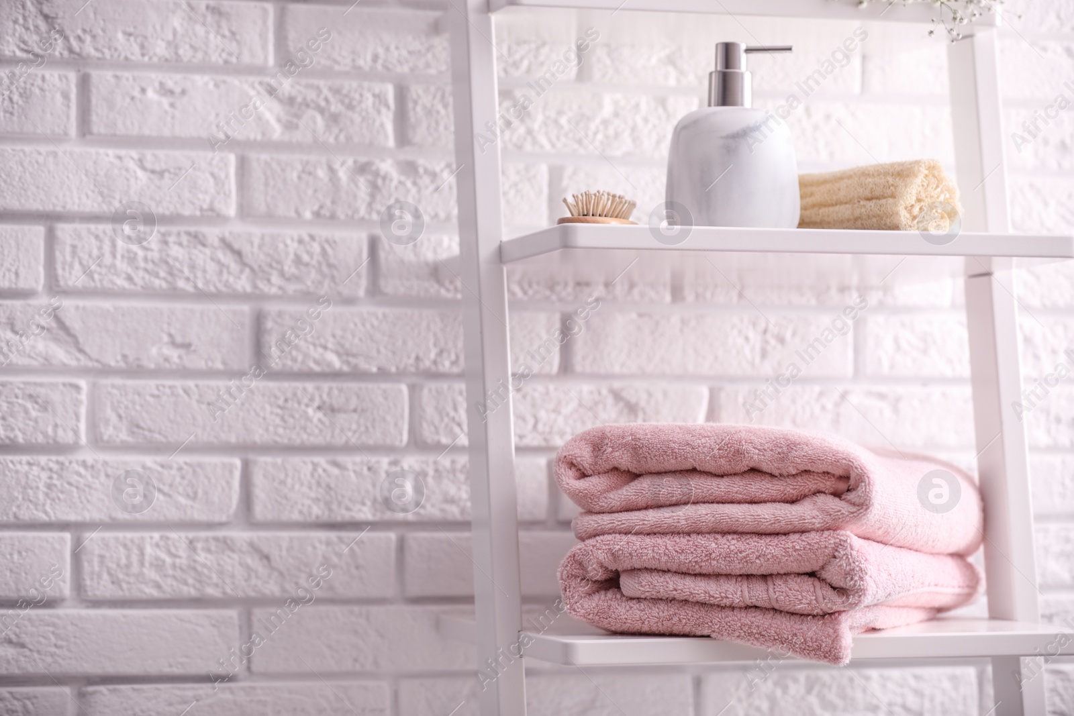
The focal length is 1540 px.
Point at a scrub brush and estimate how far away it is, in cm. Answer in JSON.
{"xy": [599, 209], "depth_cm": 135.3}
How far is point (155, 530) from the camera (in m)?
1.45
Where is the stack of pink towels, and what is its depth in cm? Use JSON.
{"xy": [758, 537], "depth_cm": 127.6}
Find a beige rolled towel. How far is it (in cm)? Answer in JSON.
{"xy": [878, 195], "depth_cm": 137.3}
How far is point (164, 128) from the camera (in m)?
1.47
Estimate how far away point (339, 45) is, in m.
1.51
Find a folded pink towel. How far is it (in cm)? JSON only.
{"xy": [758, 488], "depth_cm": 128.9}
